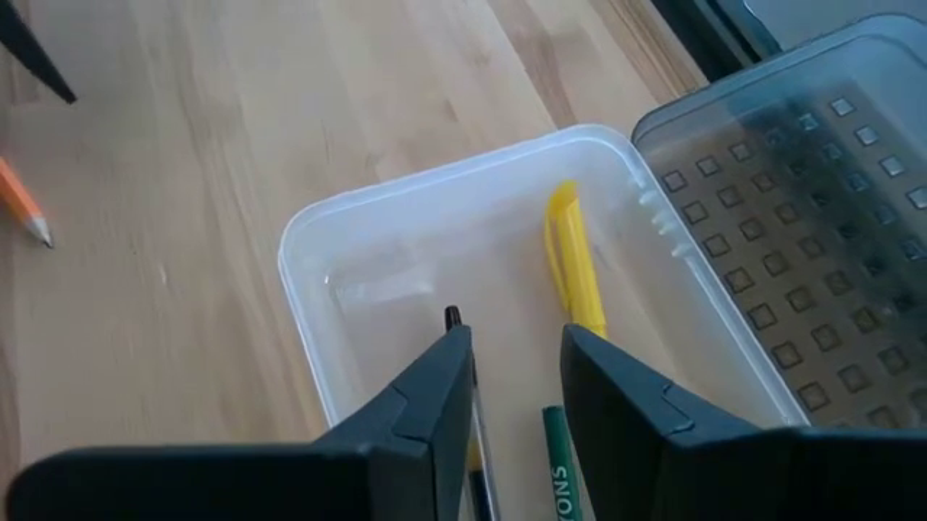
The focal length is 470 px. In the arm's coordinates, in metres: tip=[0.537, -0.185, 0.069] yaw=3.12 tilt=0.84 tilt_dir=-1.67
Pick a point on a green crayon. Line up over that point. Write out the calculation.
Green crayon: at (558, 463)
Spot straight below the gripper: (483, 397)
Offset right in the picture ~ 0.024 m
Offset up in the picture ~ -0.022 m
Picture right, in the arm's axes = (cos(yaw), sin(yaw)) = (cos(3.12), sin(3.12)) = (-1.000, 0.022)
Picture up, in the arm's axes = (-sin(yaw), cos(yaw)) = (-0.022, -1.000)
Move = offset right * picture right + offset up * picture up = 0.024 * (-1.000, 0.022) + (-0.022) * (-0.022, -1.000) = (-0.024, 0.023) m
Target = tip + move = (0.537, -0.185) + (-0.024, 0.023) = (0.513, -0.162) m
Distance to move = sqrt((-0.024)**2 + 0.023**2) = 0.033 m
Lined up before moving (within 0.02 m)? 0.033 >= 0.02, so no
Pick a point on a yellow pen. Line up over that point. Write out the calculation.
Yellow pen: at (572, 268)
Spot straight below the gripper: (483, 397)
Offset right in the picture ~ 0.034 m
Offset up in the picture ~ 0.048 m
Picture right, in the arm's axes = (cos(yaw), sin(yaw)) = (cos(3.12), sin(3.12)) = (-1.000, 0.022)
Picture up, in the arm's axes = (-sin(yaw), cos(yaw)) = (-0.022, -1.000)
Move = offset right * picture right + offset up * picture up = 0.034 * (-1.000, 0.022) + 0.048 * (-0.022, -1.000) = (-0.035, -0.047) m
Target = tip + move = (0.537, -0.185) + (-0.035, -0.047) = (0.502, -0.232) m
Distance to move = sqrt((-0.035)**2 + (-0.047)**2) = 0.059 m
Lined up before moving (within 0.02 m)? 0.059 >= 0.02, so no
